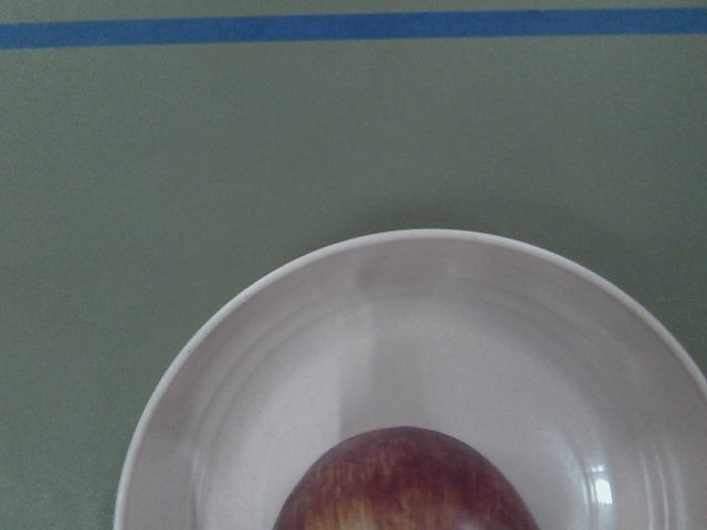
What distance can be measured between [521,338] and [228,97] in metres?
0.139

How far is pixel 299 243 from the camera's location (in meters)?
0.191

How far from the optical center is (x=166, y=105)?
0.635 feet

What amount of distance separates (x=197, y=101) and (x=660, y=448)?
0.204m

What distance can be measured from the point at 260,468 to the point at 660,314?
154mm

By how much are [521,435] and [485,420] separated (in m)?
0.014

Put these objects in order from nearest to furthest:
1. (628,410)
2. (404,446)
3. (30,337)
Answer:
1. (404,446)
2. (628,410)
3. (30,337)

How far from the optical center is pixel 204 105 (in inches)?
7.61

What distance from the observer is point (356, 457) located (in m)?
0.136

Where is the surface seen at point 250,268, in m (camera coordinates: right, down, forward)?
(-0.038, 0.001, 0.191)

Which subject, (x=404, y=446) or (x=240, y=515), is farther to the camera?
(x=240, y=515)

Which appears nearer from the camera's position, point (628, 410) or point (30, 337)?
point (628, 410)

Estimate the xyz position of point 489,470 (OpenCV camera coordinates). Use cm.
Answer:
(3.6, 5.4, 13.5)

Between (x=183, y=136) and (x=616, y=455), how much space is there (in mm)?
192

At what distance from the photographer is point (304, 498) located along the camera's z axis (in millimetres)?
131

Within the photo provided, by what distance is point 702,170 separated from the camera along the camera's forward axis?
18.7 centimetres

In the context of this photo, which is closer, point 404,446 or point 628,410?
point 404,446

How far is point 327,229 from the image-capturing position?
0.626 ft

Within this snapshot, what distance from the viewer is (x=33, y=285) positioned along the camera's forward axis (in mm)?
193

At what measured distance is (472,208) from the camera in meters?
0.189

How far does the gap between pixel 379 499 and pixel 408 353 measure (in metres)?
0.069

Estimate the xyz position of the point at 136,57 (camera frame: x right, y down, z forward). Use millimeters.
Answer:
(-83, -80, 195)

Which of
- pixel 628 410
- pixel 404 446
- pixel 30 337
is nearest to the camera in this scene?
pixel 404 446
